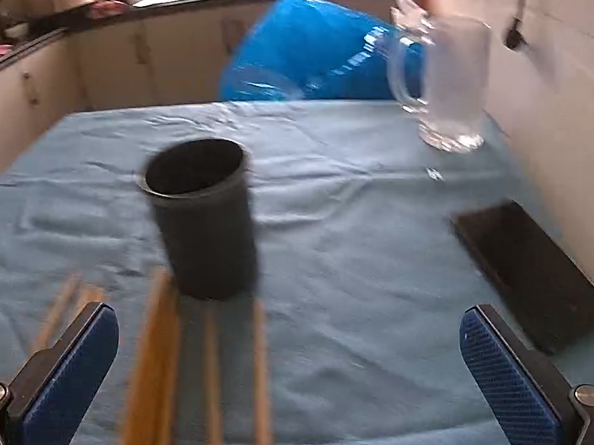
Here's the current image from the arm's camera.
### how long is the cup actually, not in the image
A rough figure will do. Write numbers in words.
Five inches.

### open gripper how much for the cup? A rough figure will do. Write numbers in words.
Three inches.

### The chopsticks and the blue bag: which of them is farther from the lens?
The blue bag.

